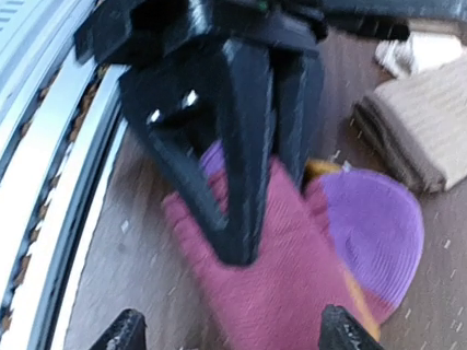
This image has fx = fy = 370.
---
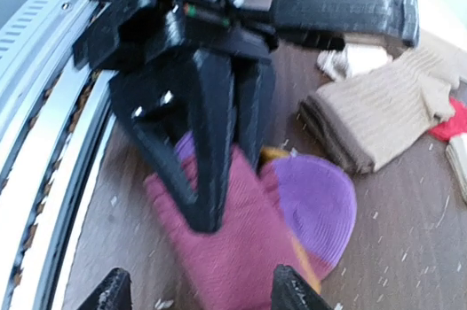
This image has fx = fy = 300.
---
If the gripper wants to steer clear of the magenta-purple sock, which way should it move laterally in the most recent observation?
left
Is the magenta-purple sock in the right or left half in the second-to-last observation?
right
